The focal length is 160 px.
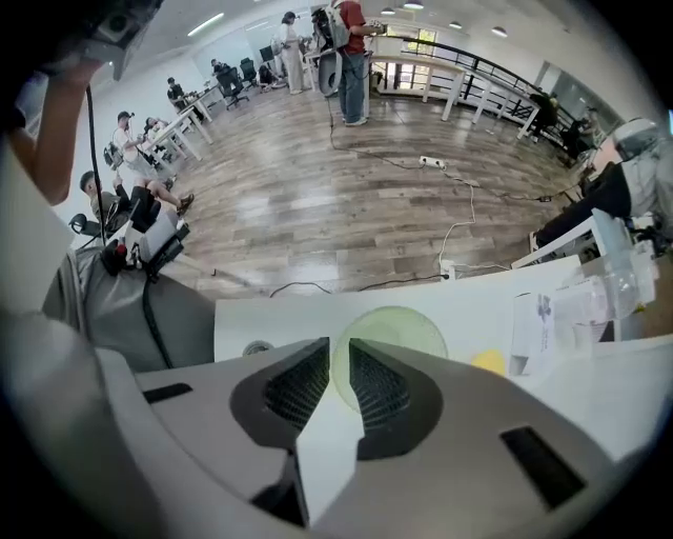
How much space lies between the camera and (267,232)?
1.182m

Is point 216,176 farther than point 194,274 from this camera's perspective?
Yes

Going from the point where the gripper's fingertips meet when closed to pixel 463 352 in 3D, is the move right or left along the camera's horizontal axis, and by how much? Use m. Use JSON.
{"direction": "right", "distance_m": 0.335}

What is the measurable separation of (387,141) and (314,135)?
0.812m

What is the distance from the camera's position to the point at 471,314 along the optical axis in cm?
35.2

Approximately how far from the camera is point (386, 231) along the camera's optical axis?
1062mm

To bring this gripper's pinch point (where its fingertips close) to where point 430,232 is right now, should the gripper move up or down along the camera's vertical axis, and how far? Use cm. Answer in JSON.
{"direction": "up", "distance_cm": 29.0}

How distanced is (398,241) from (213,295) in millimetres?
1482

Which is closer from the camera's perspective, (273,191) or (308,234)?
(308,234)

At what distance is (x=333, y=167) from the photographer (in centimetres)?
129.4

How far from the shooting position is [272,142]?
1.573 meters

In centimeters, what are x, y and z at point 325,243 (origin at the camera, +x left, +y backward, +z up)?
(9.4, -109.0, 15.2)

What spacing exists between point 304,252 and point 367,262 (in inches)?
17.28

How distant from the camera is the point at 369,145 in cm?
134.4

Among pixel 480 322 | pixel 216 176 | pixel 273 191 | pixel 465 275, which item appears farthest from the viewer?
pixel 216 176

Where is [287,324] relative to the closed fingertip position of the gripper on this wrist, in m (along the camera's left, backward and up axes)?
(0.129, -0.289, -0.103)

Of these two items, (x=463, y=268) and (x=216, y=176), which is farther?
(x=216, y=176)

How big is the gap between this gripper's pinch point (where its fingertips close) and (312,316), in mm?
306

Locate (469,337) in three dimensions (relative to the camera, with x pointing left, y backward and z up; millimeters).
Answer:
(-349, -335, -192)

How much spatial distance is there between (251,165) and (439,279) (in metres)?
2.098

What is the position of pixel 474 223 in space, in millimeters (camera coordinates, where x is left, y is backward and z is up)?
(-1056, -998, 326)

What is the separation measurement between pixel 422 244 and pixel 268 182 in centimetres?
143.9

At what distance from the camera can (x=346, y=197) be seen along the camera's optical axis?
1179 millimetres

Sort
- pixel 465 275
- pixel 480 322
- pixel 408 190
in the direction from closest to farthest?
pixel 480 322, pixel 465 275, pixel 408 190

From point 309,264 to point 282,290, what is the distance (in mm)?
254

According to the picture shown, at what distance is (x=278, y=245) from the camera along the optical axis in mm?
1134

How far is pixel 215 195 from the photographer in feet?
4.724
